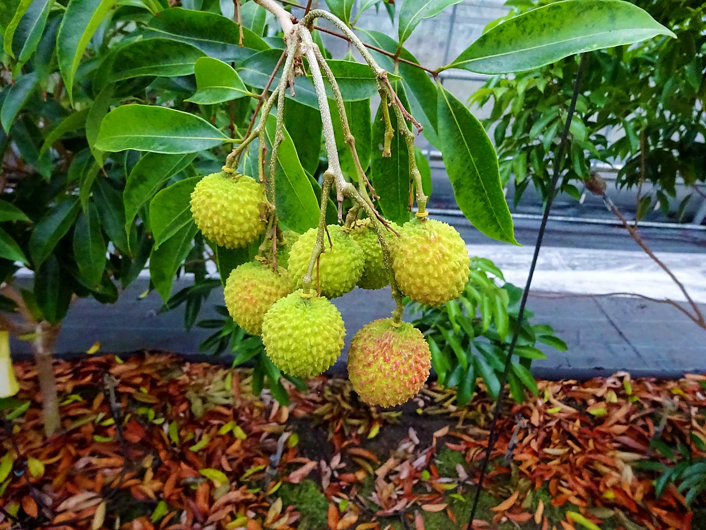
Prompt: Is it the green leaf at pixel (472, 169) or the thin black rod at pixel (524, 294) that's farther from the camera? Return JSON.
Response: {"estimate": "thin black rod"}

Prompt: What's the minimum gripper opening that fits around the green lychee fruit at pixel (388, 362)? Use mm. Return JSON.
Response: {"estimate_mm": 33}

